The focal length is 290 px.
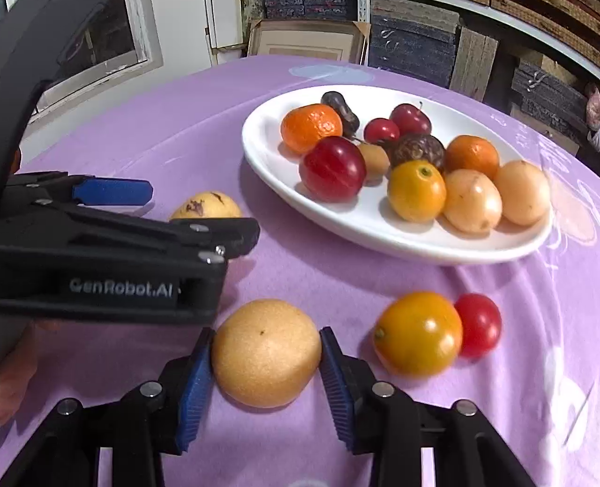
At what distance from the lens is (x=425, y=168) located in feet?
0.493

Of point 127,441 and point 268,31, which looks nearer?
point 127,441

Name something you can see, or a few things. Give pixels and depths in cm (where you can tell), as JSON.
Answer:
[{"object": "orange-yellow fruit", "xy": [418, 332], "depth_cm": 9.8}, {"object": "small red fruit", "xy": [479, 325], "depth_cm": 10.9}, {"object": "tan round fruit", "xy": [265, 354], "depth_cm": 9.7}, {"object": "white plate", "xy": [388, 236], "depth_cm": 12.4}, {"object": "purple cloth", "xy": [551, 377]}]

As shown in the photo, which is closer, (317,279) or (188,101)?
(317,279)

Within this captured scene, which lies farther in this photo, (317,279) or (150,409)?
(317,279)

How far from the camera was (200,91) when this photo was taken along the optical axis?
1.340 feet

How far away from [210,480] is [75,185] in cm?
17.5

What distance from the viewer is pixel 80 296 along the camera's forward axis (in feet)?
0.184

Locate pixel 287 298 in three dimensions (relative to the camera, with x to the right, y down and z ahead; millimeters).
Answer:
(-6, 28, 147)

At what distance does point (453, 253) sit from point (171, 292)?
0.376 feet

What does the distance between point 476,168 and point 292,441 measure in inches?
7.86

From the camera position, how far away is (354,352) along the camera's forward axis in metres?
0.127

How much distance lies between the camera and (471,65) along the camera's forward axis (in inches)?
34.69

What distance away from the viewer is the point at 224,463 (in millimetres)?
89

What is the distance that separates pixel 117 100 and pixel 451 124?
1297mm

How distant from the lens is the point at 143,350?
122 millimetres

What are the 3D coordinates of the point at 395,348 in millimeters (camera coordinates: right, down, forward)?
(38, 40, 102)

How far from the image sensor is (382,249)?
0.432 ft
